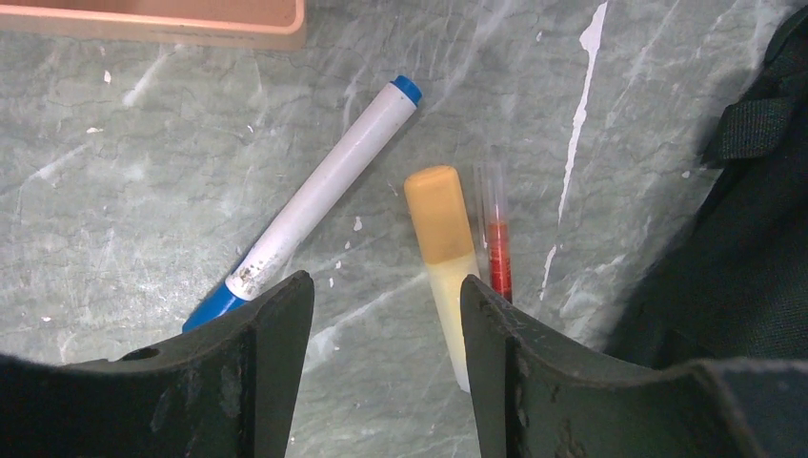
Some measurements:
**Question:** Select up or down. In the frame, which way is the yellow highlighter at x=433, y=191 from the marker at x=391, y=109?
[A] down [B] up
**Answer:** A

**Question:** From the camera's view, does the gripper sit left or right of the yellow highlighter at x=433, y=191?
[A] left [B] right
**Answer:** A

**Question:** Would the fingertips move past the marker at x=391, y=109 with the gripper advancing 100mm?
[A] Yes [B] No
**Answer:** A

